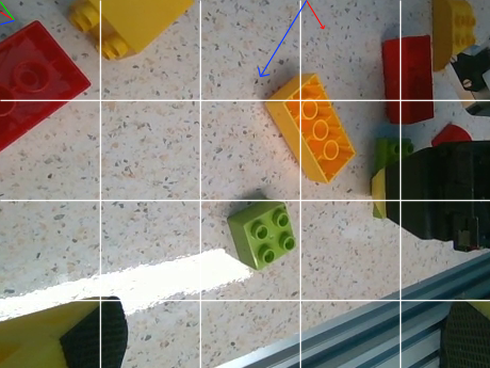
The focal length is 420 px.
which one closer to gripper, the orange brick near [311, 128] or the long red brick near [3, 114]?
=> the long red brick
